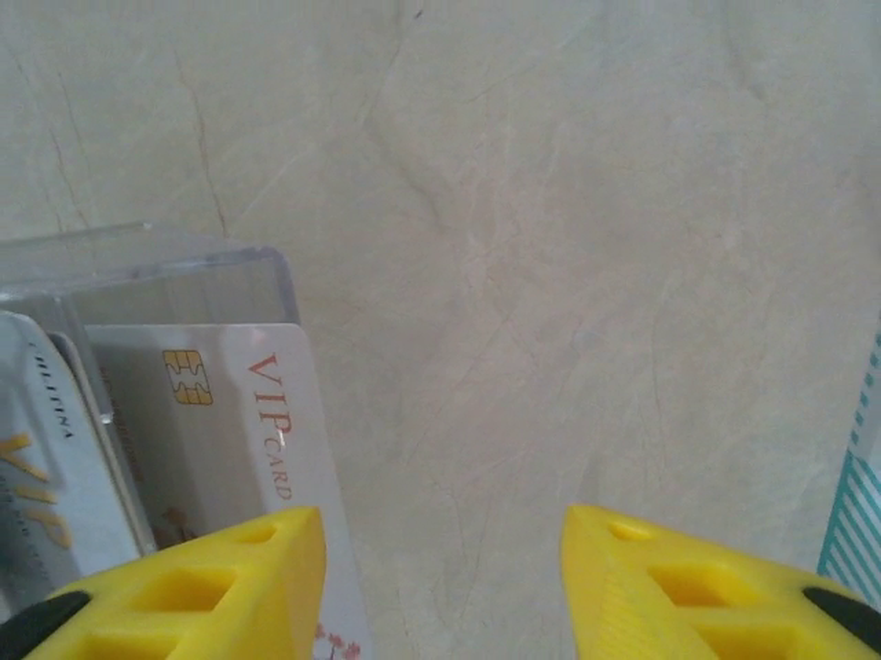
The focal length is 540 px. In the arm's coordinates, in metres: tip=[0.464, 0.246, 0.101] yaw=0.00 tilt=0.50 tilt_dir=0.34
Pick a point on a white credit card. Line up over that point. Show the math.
White credit card: at (227, 425)
Spot straight below the gripper: (316, 377)
Error right in the image ≈ -0.030 m
Error up in the image ≈ 0.014 m (measured parallel to the ground, though from here the point appears below the landing spot)
Image right, in the arm's axes = (cos(yaw), sin(yaw)) = (cos(0.00), sin(0.00)) = (1.000, 0.000)
Image up, in the arm's axes = (-sin(yaw), cos(yaw)) = (0.000, 1.000)
Move = error right * image right + error up * image up = -0.030 * (1.000, 0.000) + 0.014 * (0.000, 1.000) = (-0.030, 0.014) m
Goal = tip + move = (0.464, 0.246) + (-0.030, 0.014) = (0.434, 0.260) m
Distance to move = sqrt((-0.030)^2 + 0.014^2) = 0.033 m
Lined up before the move (within 0.02 m)? 0.033 >= 0.02, so no
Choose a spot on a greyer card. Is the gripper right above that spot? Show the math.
Greyer card: at (35, 483)
Spot straight below the gripper: (316, 377)
Error right in the image ≈ -0.064 m
Error up in the image ≈ 0.004 m
Image right, in the arm's axes = (cos(yaw), sin(yaw)) = (cos(0.00), sin(0.00)) = (1.000, 0.000)
Image up, in the arm's axes = (-sin(yaw), cos(yaw)) = (0.000, 1.000)
Move = error right * image right + error up * image up = -0.064 * (1.000, 0.000) + 0.004 * (0.000, 1.000) = (-0.064, 0.004) m
Goal = tip + move = (0.464, 0.246) + (-0.064, 0.004) = (0.400, 0.250) m
Distance to move = sqrt((-0.064)^2 + 0.004^2) = 0.064 m
Lined up (within 0.02 m)? 0.064 >= 0.02, so no
